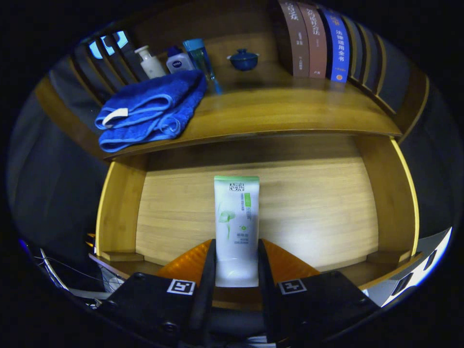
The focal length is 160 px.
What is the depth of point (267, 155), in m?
0.297
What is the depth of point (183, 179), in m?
0.311
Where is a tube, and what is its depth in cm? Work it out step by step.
Location: (236, 222)
Edge pixels: (215, 231), (258, 231)
Size in pixels = 258 − 215 = 43 px
Real size ≈ 3.5 cm
Distance from the camera = focal length × real size / size in pixels = 160 × 3.5 / 43 = 13.0 cm
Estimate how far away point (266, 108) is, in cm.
19.8
